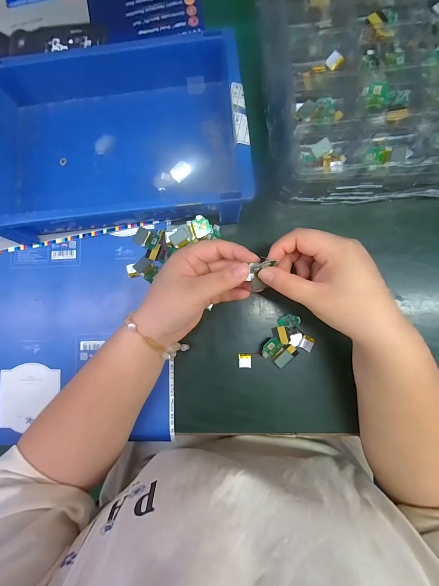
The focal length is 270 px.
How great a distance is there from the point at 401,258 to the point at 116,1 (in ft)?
1.77

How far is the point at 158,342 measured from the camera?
0.26 m

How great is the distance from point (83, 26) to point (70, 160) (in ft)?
0.76

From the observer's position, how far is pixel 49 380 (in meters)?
0.33

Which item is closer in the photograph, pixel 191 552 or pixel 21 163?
pixel 191 552

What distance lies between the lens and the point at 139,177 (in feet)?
1.09

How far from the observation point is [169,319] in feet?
0.81

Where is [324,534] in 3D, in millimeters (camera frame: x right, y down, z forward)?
(72, 169, 199)

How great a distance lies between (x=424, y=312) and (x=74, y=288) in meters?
0.43

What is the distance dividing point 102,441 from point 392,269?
1.242 feet

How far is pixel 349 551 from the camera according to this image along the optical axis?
19.3cm

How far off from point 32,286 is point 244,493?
0.33m

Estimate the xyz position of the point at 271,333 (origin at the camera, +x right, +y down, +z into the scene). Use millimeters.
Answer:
(61, 47, 333)

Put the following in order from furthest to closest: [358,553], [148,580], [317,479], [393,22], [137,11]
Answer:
[137,11], [393,22], [317,479], [358,553], [148,580]

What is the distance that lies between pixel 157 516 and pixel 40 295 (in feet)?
0.90

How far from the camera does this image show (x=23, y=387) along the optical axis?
0.33 metres

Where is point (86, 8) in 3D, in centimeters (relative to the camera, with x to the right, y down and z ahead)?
(-20.1, -42.7, 38.1)

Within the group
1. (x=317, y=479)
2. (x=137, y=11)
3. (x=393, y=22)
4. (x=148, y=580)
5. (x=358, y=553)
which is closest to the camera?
(x=148, y=580)

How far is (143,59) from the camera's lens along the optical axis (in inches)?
12.40

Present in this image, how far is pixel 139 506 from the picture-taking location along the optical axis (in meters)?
0.22

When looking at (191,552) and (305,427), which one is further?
(305,427)

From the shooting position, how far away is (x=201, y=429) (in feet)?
1.08
